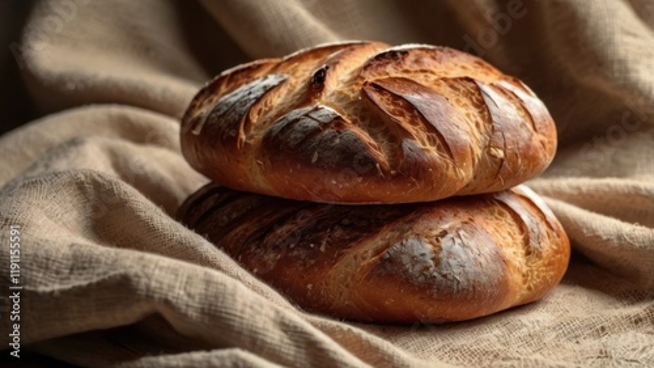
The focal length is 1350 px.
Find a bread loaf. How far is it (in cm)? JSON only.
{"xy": [390, 250], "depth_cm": 81.1}
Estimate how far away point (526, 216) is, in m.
0.870
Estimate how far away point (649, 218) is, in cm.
99.0
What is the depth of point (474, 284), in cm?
81.2
